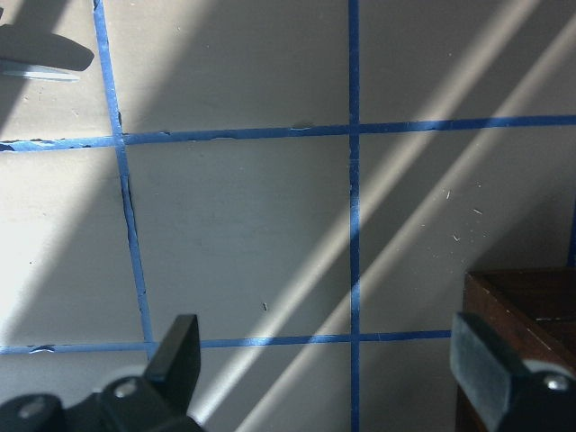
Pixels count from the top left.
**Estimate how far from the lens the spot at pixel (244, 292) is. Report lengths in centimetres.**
About 46.3 centimetres.

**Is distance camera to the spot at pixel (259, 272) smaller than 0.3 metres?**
No.

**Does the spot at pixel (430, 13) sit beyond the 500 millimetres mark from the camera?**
No.

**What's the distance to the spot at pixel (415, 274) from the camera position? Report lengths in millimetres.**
About 459 millimetres.

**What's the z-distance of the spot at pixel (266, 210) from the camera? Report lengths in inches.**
About 17.3 inches.

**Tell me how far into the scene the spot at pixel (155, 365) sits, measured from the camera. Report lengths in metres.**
About 0.108 metres.

